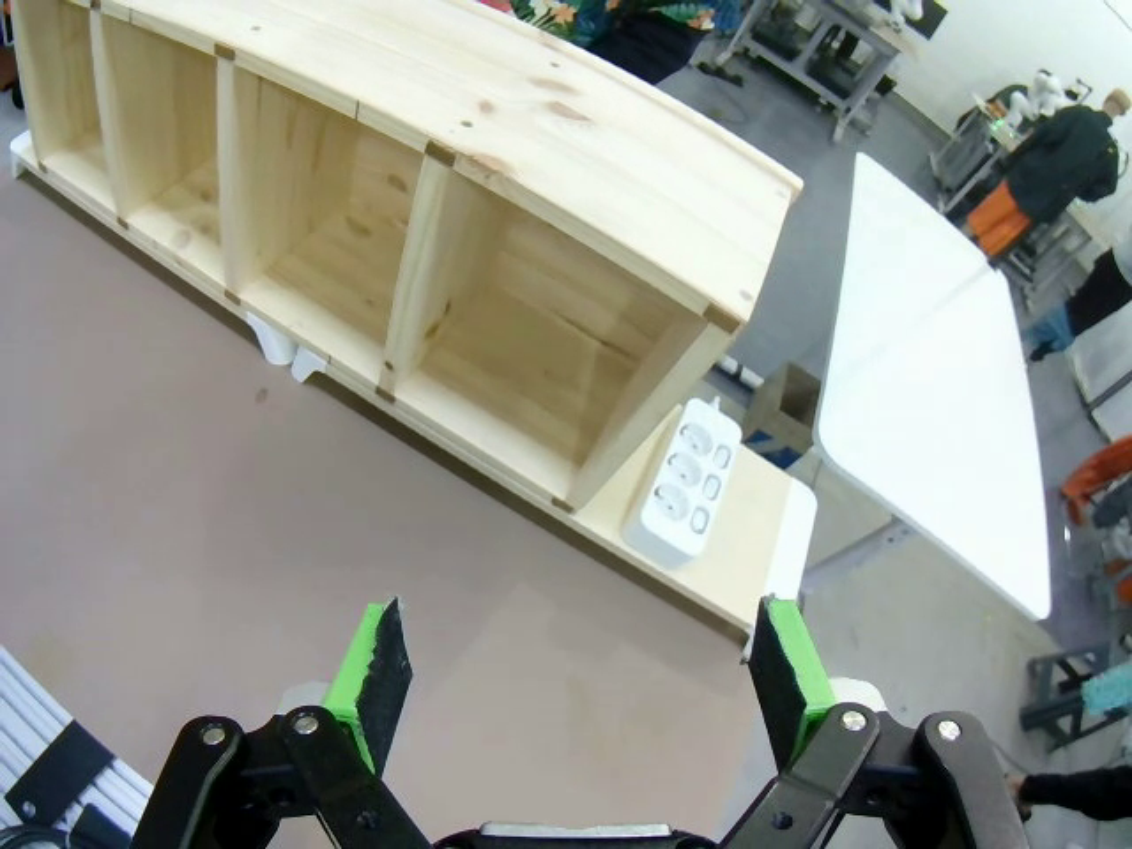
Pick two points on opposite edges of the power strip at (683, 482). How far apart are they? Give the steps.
Real size ≈ 6.9 cm
Opposite edges: (657, 469), (719, 500)
Apparent size = √((719 - 657)² + (500 - 469)²) = 69 px
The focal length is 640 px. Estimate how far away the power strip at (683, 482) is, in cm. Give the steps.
Distance = focal length × real size / apparent size = 640 × 6.9 / 69 = 64.0 cm
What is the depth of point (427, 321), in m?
0.523
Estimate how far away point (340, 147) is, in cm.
56.6
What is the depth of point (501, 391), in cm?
60.8
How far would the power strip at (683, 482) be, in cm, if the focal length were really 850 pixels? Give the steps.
Distance = focal length × real size / apparent size = 850 × 6.9 / 69 = 85.0 cm
